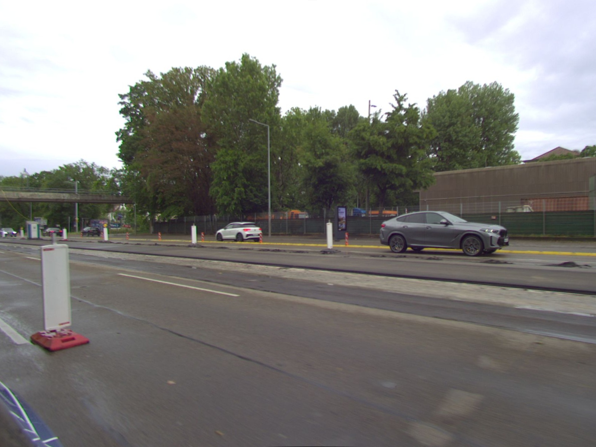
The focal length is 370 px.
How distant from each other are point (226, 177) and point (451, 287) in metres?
34.0

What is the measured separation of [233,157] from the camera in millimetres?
41020

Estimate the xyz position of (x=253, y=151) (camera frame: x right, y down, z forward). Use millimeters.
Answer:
(-5710, -9170, 48670)

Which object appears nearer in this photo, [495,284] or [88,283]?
[495,284]

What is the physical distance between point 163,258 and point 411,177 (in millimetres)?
19559

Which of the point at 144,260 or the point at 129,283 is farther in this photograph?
the point at 144,260

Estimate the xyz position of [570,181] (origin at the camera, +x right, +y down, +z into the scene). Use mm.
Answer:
(28229, -4260, 37141)

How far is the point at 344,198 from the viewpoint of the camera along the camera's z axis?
113ft

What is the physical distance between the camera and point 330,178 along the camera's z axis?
107 feet

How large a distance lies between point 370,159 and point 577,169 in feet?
82.9

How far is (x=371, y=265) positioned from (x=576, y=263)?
5.98 meters

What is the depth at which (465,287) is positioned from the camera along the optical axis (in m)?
7.78

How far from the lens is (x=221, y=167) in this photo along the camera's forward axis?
39.6m

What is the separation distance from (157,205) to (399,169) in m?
38.0

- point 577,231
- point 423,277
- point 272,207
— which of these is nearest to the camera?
point 423,277

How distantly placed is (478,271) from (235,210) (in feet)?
107

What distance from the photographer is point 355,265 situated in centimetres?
1158

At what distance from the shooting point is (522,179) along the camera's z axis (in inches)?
1585

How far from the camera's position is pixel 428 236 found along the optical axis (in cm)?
1403

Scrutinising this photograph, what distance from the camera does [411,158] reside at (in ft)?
90.8

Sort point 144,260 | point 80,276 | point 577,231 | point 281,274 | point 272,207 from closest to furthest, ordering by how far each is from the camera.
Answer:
point 281,274
point 80,276
point 144,260
point 577,231
point 272,207

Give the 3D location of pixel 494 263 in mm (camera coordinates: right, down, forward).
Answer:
(5681, 1127, 10468)

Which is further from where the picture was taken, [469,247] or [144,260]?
[144,260]
